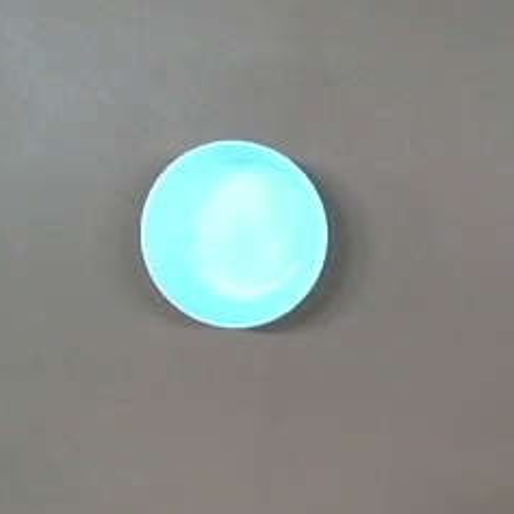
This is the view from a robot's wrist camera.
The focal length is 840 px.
Operator: would the blue bowl @ (233, 213) be more than 0.08 m across
Robot: yep
Operator: What depth does the camera see the blue bowl @ (233, 213) at?
Robot: ~0.575 m
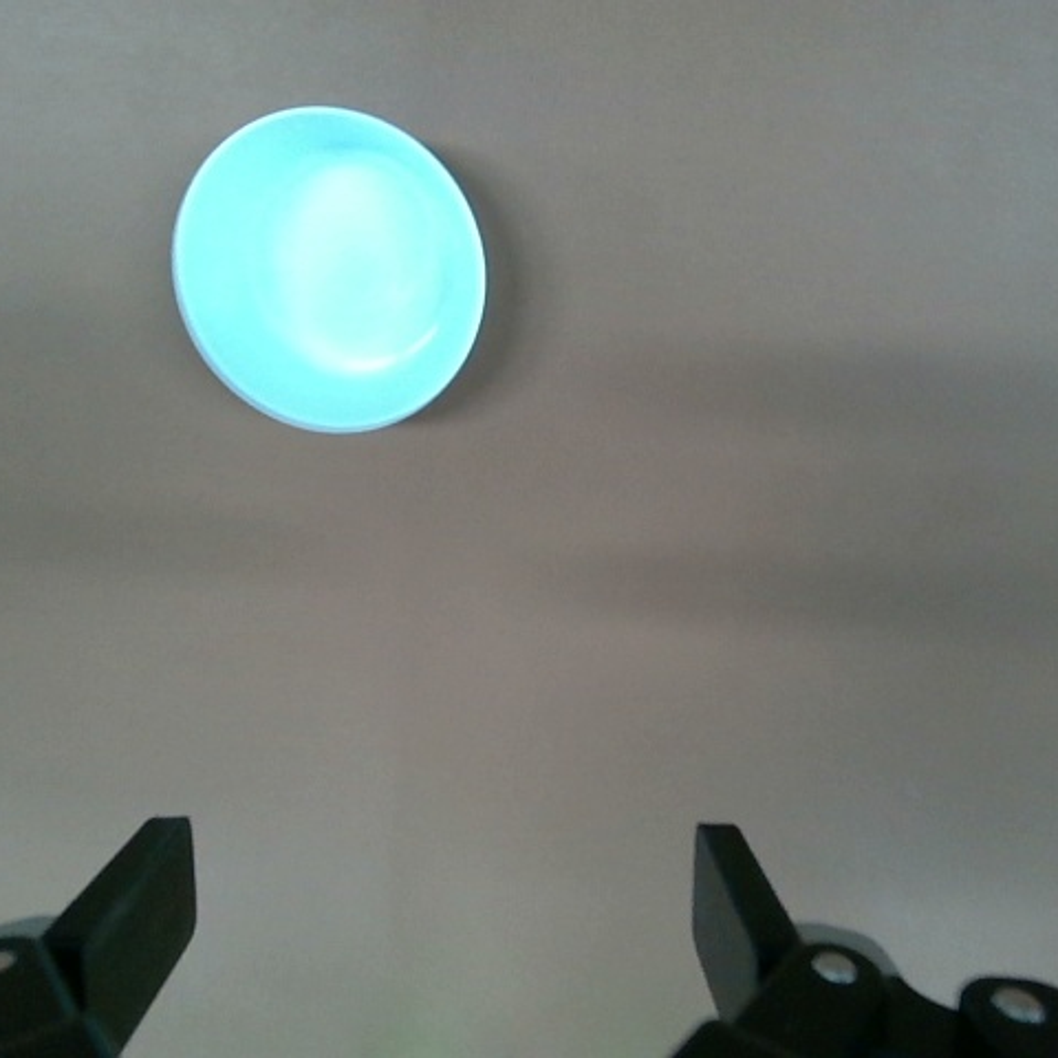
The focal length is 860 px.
Operator: What depth does the camera see the blue bowl @ (329, 247) at?
Robot: ~0.362 m
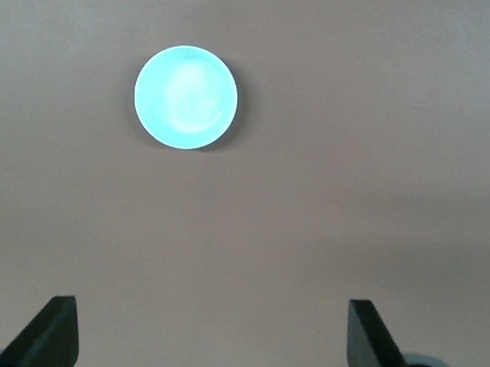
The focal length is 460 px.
Operator: What depth does the camera see the blue bowl @ (185, 86) at?
Robot: ~0.574 m
